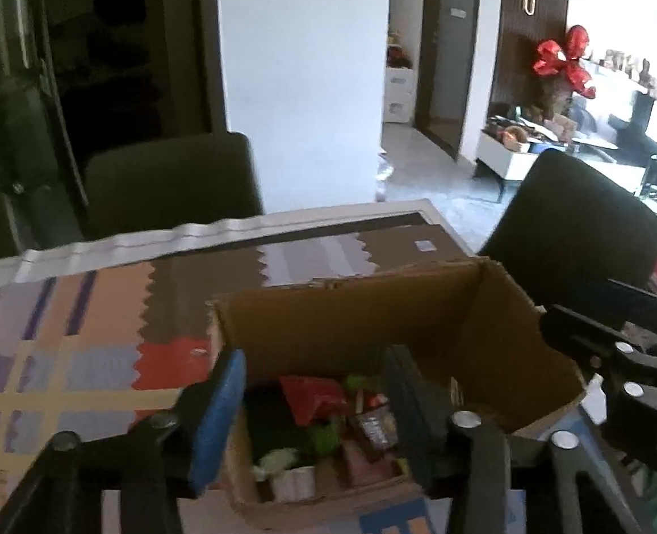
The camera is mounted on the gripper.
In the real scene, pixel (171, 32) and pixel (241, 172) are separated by 93.5 cm, point to point.
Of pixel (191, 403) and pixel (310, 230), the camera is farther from pixel (310, 230).
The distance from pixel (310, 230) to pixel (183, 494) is 52.0 cm.
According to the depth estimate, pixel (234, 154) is 64.9 cm from the camera.
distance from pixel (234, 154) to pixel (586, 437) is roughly 73.7 cm
